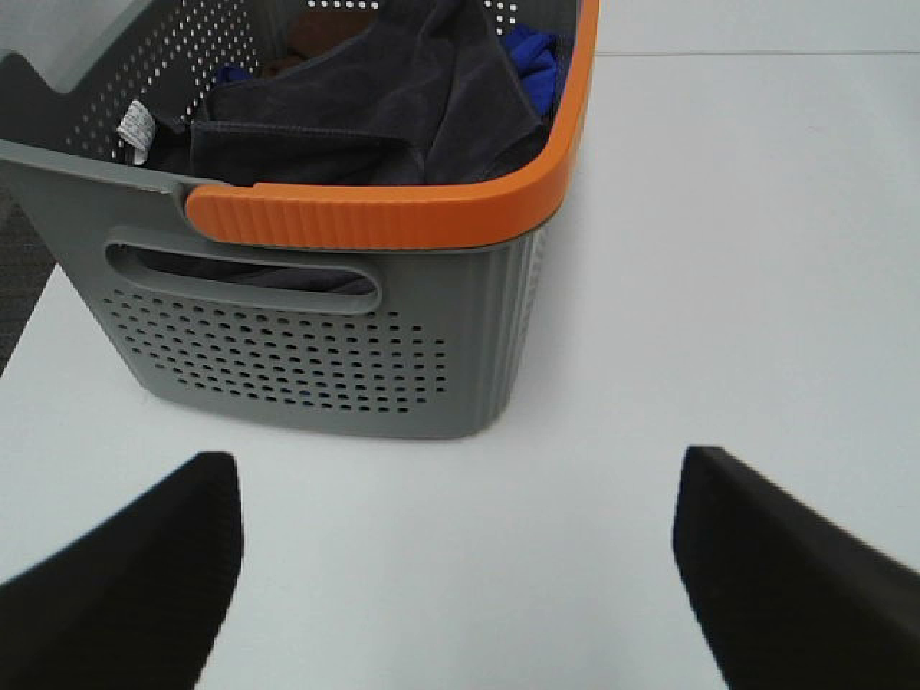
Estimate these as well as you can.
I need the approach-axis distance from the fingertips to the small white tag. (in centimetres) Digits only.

32.0

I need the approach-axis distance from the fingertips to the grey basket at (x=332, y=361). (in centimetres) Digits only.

21.6

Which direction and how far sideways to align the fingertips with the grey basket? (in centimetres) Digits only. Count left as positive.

+5.8

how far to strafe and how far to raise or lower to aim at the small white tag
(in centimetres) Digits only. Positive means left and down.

[+17.8, -2.6]

